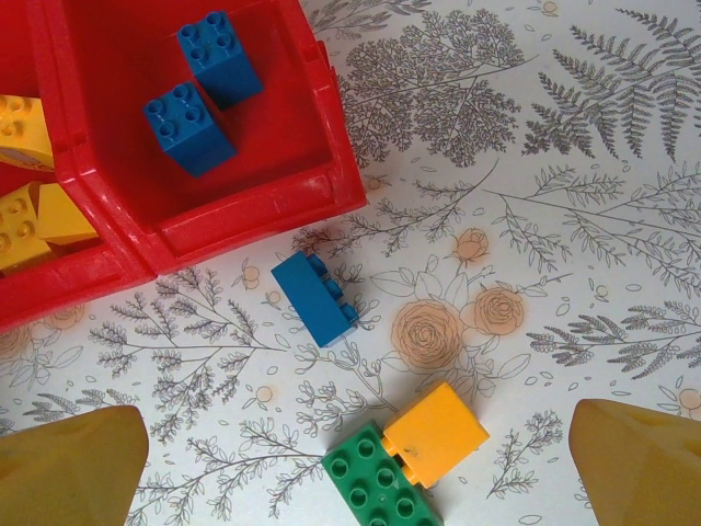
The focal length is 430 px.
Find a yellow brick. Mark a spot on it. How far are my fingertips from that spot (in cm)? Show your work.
Where the fingertips would meet: pixel (359, 425), depth: about 9.3 cm
Yellow brick: pixel (436, 433), depth: about 19.7 cm
Forward = object depth - fingertip depth = 19.7 - 9.3 = 10.4 cm
Right of the fingertips: about 3.7 cm
Down from the fingertips: about 4.3 cm
Straight-line distance = sqrt(forward^2 + right^2 + down^2) = sqrt(10.4^2 + 3.7^2 + 4.3^2) = 11.8 cm
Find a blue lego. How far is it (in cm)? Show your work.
Pixel: (312, 293)
Edge pixels: (289, 257), (341, 335)
Apparent size = sqrt((341 - 289)^2 + (335 - 257)^2) = 94 px
Real size: about 4.8 cm
Depth = focal length * real size / apparent size = 430 * 4.8 / 94 = 22.0 cm
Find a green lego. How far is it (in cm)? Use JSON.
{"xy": [378, 493], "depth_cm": 20.7}
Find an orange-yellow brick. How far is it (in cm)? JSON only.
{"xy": [23, 249], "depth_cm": 24.9}
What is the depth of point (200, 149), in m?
0.244
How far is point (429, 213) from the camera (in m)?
0.250
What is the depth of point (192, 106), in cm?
22.8
